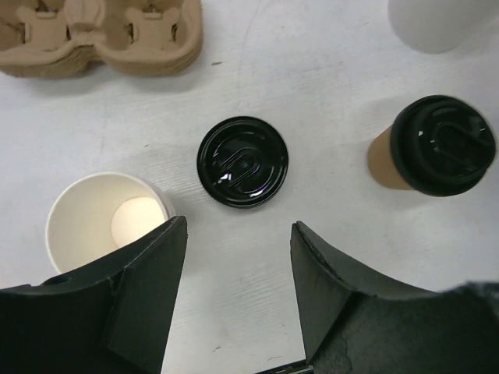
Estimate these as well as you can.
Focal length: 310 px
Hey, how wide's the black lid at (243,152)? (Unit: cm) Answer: 8.7 cm
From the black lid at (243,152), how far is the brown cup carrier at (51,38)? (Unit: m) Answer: My estimate is 0.232 m.
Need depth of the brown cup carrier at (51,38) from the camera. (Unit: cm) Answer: The depth is 31.3 cm.
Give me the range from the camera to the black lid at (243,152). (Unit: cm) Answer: The camera is 30.9 cm from the black lid at (243,152).
